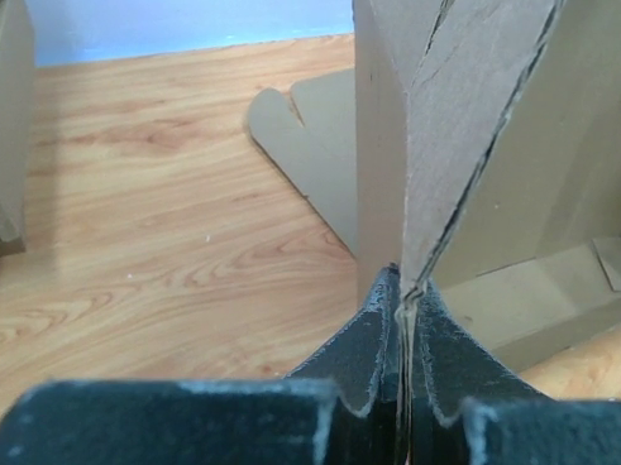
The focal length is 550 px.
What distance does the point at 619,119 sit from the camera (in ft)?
1.233

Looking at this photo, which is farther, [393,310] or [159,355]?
[159,355]

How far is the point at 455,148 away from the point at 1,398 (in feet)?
1.129

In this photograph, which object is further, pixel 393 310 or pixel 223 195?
pixel 223 195

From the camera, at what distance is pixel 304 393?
3.5 centimetres

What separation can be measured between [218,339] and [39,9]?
409 mm

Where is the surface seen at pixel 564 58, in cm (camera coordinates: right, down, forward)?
(16.5, -11.4, 33.1)

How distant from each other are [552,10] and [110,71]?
1.966 feet

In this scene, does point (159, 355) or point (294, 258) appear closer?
point (159, 355)

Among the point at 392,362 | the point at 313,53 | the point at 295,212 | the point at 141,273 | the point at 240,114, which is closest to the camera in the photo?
the point at 392,362

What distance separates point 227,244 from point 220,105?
0.200 metres

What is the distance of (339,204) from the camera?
0.500 m

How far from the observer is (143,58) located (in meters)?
0.646

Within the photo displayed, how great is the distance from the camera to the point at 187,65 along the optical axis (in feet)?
2.122

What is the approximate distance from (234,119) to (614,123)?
0.367m

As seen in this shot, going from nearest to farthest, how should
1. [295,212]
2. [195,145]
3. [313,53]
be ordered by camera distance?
[295,212]
[195,145]
[313,53]

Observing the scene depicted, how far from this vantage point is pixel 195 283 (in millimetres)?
429

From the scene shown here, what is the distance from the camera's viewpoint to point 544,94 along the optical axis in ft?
1.131

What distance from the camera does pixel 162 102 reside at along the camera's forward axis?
1.929 feet

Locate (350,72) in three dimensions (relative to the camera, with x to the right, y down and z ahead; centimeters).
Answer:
(5.0, -19.3, 65.7)

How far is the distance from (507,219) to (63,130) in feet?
1.334

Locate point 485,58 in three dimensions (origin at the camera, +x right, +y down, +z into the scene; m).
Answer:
(0.037, -0.038, 0.113)

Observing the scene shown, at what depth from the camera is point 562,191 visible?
411 millimetres
